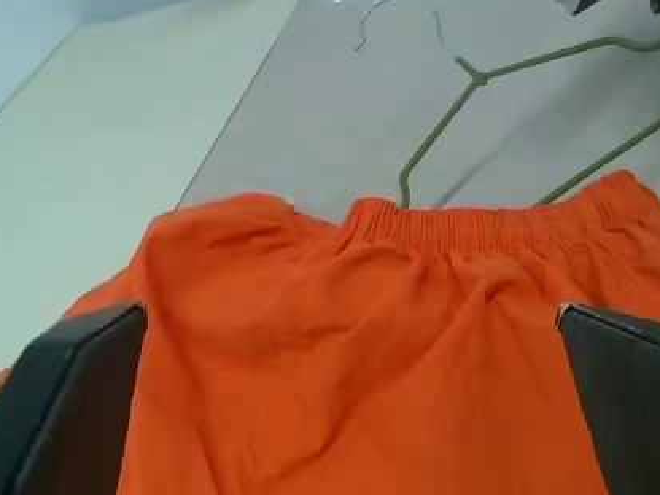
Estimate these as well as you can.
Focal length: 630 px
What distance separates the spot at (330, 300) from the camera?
roughly 33.1 centimeters
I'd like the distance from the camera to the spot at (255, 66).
roughly 62.3 centimeters
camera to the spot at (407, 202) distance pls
roughly 41.3 centimeters
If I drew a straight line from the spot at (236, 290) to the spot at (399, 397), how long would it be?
roughly 11.6 centimeters
